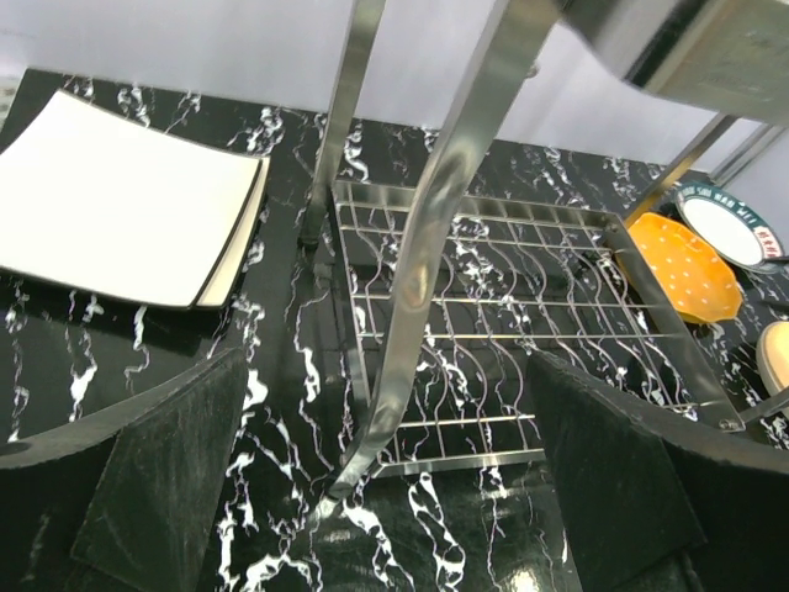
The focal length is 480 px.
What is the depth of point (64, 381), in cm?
36.5
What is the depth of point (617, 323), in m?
0.593
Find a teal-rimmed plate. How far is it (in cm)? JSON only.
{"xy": [727, 222], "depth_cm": 82.2}
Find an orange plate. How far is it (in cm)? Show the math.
Position in the image: (699, 284)
Opposite edges: (658, 214), (721, 320)
Apparent span = √((721 - 658)² + (320 - 214)²) = 123 px
Real span ≈ 18.4 cm
Distance from the camera = focal length × real span / apparent span = 480 × 18.4 / 123 = 71.8 cm
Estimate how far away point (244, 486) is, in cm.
36.1
